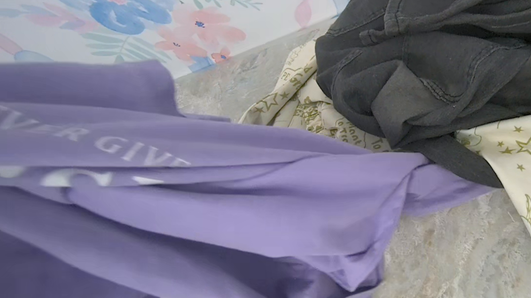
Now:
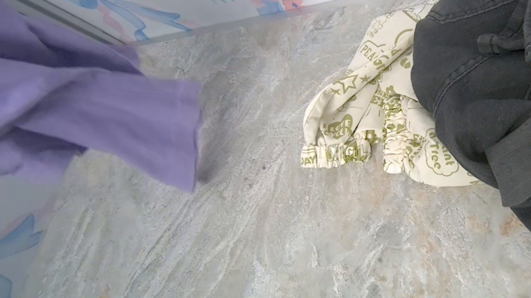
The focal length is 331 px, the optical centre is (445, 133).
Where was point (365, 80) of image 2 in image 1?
[285, 97]
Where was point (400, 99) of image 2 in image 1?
[316, 106]
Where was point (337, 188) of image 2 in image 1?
hidden
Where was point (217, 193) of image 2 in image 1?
hidden
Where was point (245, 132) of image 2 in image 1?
hidden
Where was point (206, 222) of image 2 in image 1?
hidden
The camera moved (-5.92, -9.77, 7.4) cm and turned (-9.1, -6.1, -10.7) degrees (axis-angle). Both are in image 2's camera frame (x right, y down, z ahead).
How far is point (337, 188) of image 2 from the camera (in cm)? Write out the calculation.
Match in image 1: hidden, so can't triangulate
Estimated depth: about 38.2 cm
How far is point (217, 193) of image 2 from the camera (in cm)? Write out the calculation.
Match in image 1: hidden, so can't triangulate
Estimated depth: about 43.3 cm
